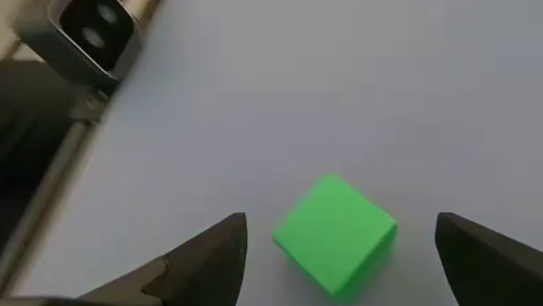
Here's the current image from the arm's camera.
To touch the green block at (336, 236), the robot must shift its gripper 0cm left, 1cm down and 1cm forward.
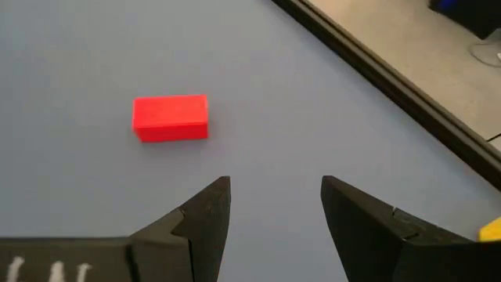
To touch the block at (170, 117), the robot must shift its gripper 8cm left, 0cm up and 11cm forward.
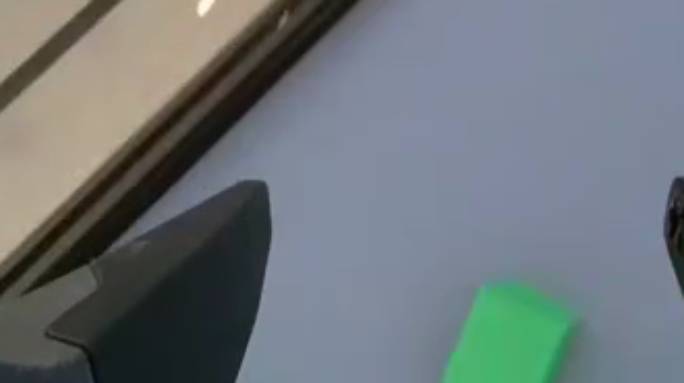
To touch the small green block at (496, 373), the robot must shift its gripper 2cm right, 10cm down and 7cm forward.
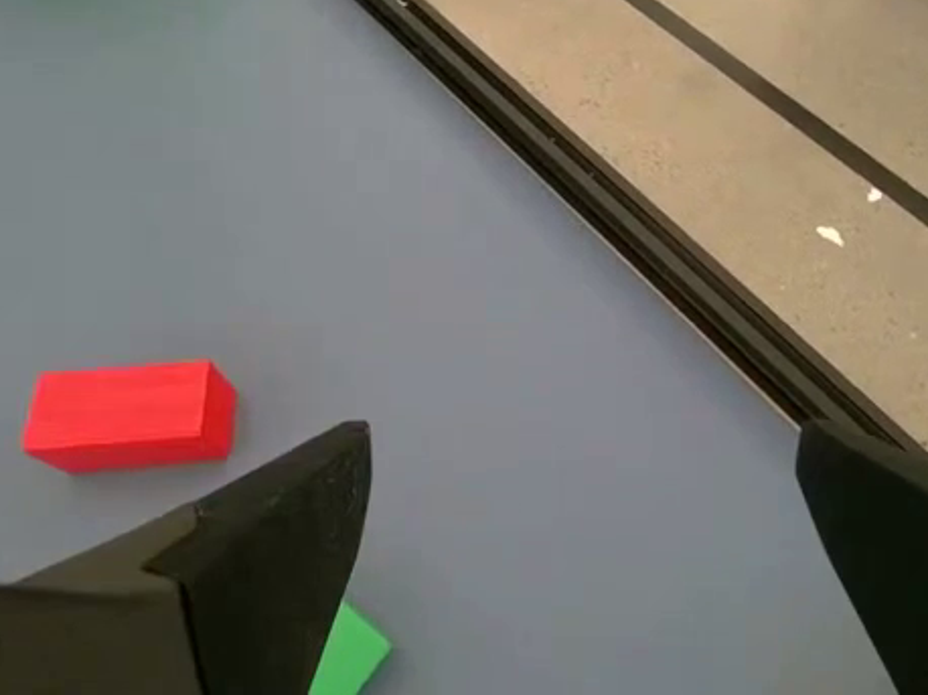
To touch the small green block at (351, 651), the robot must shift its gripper 6cm left, 11cm down and 6cm forward.
